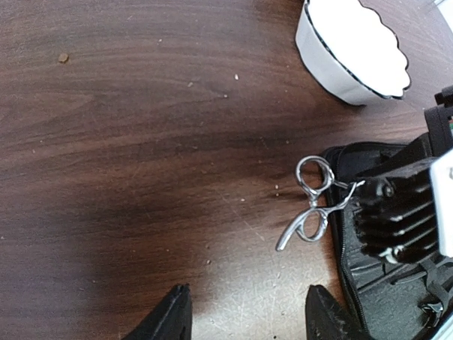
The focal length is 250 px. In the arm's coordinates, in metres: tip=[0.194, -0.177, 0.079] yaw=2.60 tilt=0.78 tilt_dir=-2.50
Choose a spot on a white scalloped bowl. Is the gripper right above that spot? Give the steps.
White scalloped bowl: pixel (352, 47)
Where the gripper would land: (212, 275)
Gap right in the picture ≈ 0.108 m
Gap up in the picture ≈ 0.187 m
Picture right, in the arm's axes = (cos(yaw), sin(yaw)) = (cos(2.60), sin(2.60)) = (-0.857, 0.516)
Picture up, in the arm's axes = (-sin(yaw), cos(yaw)) = (-0.516, -0.857)
Move = gap right * picture right + gap up * picture up = 0.108 * (-0.857, 0.516) + 0.187 * (-0.516, -0.857) = (-0.189, -0.105) m
New position = tip + move = (0.194, -0.177) + (-0.189, -0.105) = (0.005, -0.282) m
Distance to move = sqrt((-0.189)^2 + (-0.105)^2) = 0.216 m
Lined up (within 0.02 m)? 0.216 >= 0.02, so no
